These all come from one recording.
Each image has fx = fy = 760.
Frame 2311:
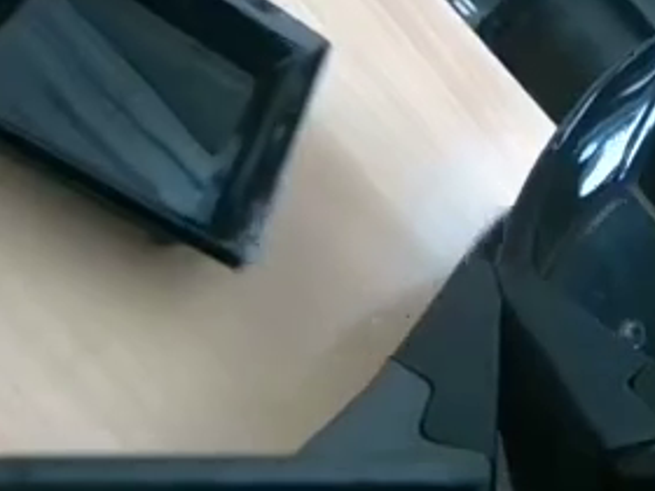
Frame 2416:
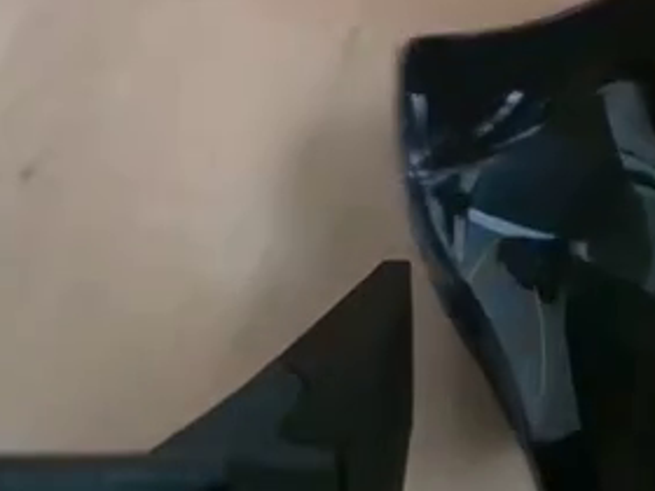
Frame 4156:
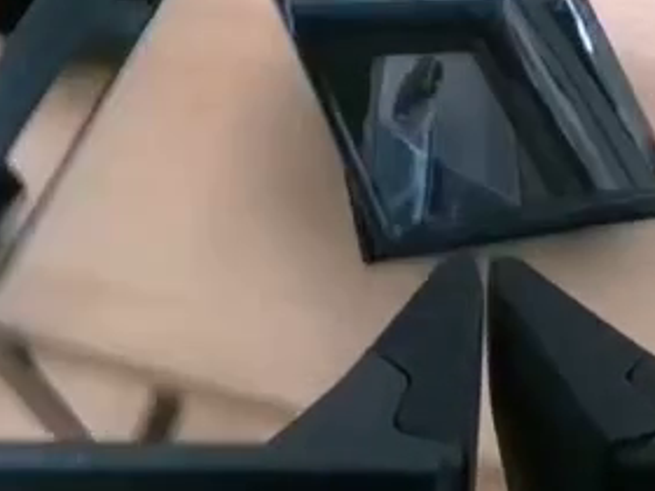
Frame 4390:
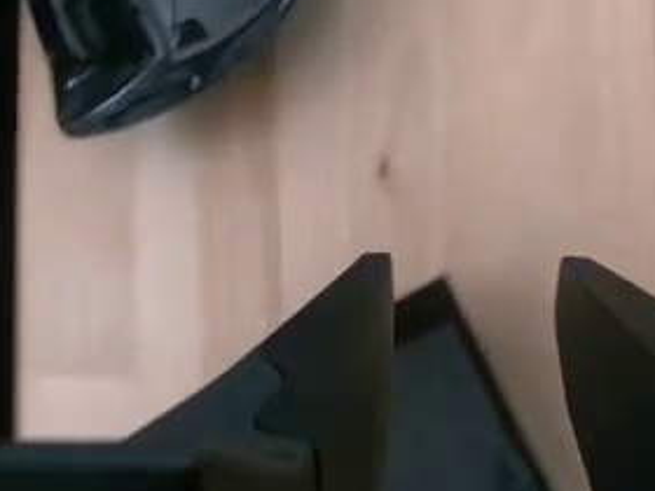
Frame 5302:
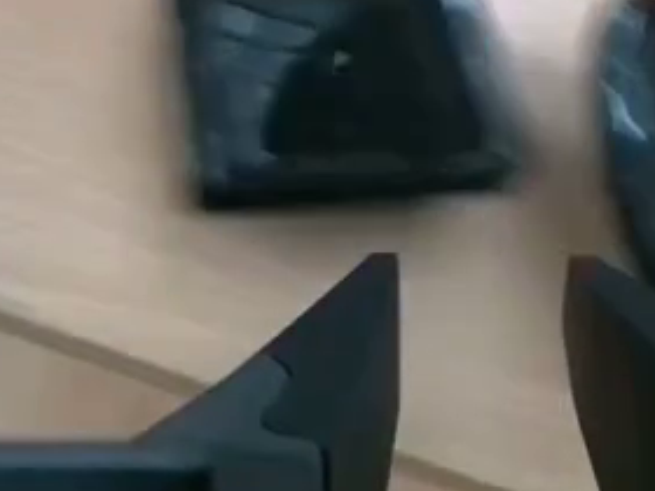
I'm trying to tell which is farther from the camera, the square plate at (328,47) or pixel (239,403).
Given the square plate at (328,47) and pixel (239,403), the farther one from the lens is the square plate at (328,47).
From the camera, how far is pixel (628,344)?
As far as I can tell, pixel (628,344) is 8.1 centimetres from the camera.
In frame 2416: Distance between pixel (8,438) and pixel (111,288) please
A straight line from pixel (8,438) to pixel (111,288) would be 2.4 centimetres long.
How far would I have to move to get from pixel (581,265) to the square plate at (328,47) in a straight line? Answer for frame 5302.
The estimated distance from the square plate at (328,47) to pixel (581,265) is 7.3 centimetres.
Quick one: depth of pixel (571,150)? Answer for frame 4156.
The z-distance from the camera to pixel (571,150) is 15.2 centimetres.
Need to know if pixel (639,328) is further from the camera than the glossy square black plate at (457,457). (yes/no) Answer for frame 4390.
No
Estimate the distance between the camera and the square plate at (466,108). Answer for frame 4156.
In camera coordinates, the square plate at (466,108) has a depth of 15.6 centimetres.
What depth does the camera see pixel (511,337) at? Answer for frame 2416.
As far as I can tell, pixel (511,337) is 10.6 centimetres from the camera.
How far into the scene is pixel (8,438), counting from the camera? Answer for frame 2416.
Pixel (8,438) has a depth from the camera of 11.5 centimetres.
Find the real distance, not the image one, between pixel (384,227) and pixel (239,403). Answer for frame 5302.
The Euclidean distance from pixel (384,227) to pixel (239,403) measures 9.0 centimetres.
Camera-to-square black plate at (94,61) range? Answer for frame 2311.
Relative to the camera, the square black plate at (94,61) sits at a depth of 14.4 centimetres.
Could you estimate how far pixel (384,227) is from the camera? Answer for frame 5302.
Pixel (384,227) appears at a camera distance of 15.4 centimetres.
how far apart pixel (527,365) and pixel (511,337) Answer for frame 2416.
Straight-line distance, pixel (527,365) to pixel (511,337): 0.4 centimetres.
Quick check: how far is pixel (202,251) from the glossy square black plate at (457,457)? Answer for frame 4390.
The distance of pixel (202,251) from the glossy square black plate at (457,457) is about 8.5 centimetres.
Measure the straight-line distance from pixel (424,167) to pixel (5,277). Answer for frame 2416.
The direct distance between pixel (424,167) and pixel (5,277) works out to 6.2 centimetres.
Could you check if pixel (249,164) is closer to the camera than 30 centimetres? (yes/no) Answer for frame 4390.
Yes
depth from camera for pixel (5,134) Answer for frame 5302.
Pixel (5,134) appears at a camera distance of 14.3 centimetres.
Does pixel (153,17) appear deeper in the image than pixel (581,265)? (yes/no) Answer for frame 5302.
Yes
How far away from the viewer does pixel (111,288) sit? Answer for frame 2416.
Pixel (111,288) lies at roughly 11.9 centimetres from the camera.
